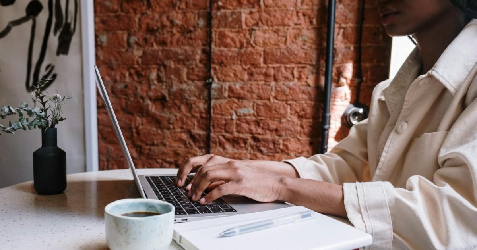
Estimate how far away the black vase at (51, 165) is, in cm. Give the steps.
Edges: (48, 127), (51, 194)
True size parallel to the image plane ≈ 15.2 cm
Size in pixels = √((51 − 48)² + (194 − 127)²) = 67 px
Focal length ≈ 360 px
Depth = focal length × true size / size in pixels = 360 × 15.2 / 67 = 81.7 cm
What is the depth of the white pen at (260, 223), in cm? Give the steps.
Edges: (218, 234), (313, 213)
True size parallel to the image plane ≈ 15.4 cm
Size in pixels = √((313 − 218)² + (234 − 213)²) = 97 px
Depth = focal length × true size / size in pixels = 360 × 15.4 / 97 = 57.2 cm
